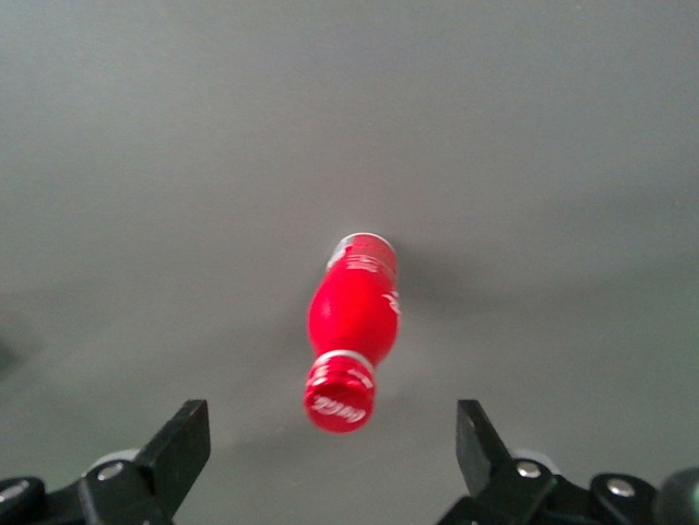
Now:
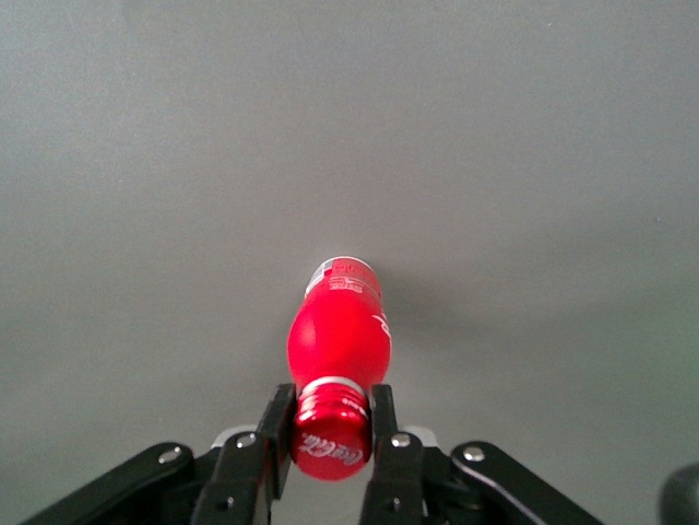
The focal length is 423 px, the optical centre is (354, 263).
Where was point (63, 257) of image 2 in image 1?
[117, 228]
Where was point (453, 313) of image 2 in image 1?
[469, 287]
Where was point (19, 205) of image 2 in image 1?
[78, 180]
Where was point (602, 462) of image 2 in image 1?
[602, 427]
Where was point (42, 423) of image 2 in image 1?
[103, 370]
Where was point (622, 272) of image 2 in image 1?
[634, 254]
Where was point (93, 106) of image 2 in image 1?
[140, 90]
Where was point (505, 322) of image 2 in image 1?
[517, 297]
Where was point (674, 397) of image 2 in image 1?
[677, 372]
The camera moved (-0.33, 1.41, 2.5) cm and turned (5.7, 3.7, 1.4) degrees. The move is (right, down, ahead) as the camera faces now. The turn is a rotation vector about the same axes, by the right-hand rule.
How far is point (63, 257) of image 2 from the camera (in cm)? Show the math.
Match in image 1: (117, 228)
Lens distortion: small
With the camera's turn undone = (117, 228) rotated by (-5.7, -3.7, -1.4) degrees = (80, 276)
Disparity in y = 276 - 257 = 19 px
Pixels from centre = 276 - 263 = 13 px
Depth = (focal length × move down - pixels from centre × move ahead) / disparity = (423 × 1.41 - 13 × 2.5) / 19 = (596.43 - 32.5) / 19 = 563.93 / 19 = 29.7 cm
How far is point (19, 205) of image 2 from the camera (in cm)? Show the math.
Match in image 1: (78, 180)
Lens distortion: small
With the camera's turn undone = (78, 180) rotated by (-5.7, -3.7, -1.4) degrees = (40, 228)
Disparity in y = 228 - 205 = 23 px
Pixels from centre = 228 - 263 = -35 px
Depth = (focal length × move down - pixels from centre × move ahead) / disparity = (423 × 1.41 - (-35) × 2.5) / 23 = (596.43 - (-87.5)) / 23 = 683.93 / 23 = 29.7 cm
